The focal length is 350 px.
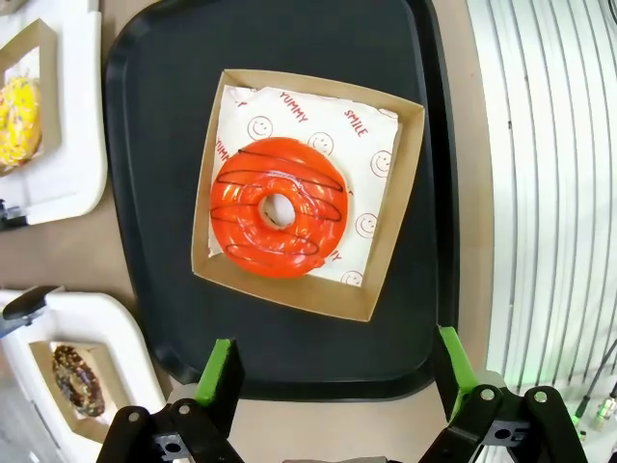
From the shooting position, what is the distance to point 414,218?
0.239 metres

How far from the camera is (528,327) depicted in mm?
359

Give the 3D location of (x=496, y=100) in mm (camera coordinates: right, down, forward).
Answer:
(199, -144, 314)

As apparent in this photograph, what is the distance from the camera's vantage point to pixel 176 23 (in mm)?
234

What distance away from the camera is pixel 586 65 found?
0.901 feet

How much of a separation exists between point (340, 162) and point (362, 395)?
18.7cm

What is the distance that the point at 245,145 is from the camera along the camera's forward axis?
0.224 m

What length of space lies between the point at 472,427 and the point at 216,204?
0.651 ft

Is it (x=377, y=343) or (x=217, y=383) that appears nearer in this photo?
(x=217, y=383)

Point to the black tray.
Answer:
(155, 116)

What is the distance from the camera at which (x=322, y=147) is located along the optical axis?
0.226 meters

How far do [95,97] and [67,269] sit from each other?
0.604 ft

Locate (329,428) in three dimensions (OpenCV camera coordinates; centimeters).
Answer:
(2.0, 18.0, 29.3)

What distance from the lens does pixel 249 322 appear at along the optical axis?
0.922 feet

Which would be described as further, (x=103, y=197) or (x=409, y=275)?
(x=103, y=197)

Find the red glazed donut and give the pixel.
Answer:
(278, 206)

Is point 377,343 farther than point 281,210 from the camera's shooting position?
Yes

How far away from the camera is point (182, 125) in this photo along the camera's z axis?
25.3cm

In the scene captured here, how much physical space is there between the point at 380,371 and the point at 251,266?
0.140 metres
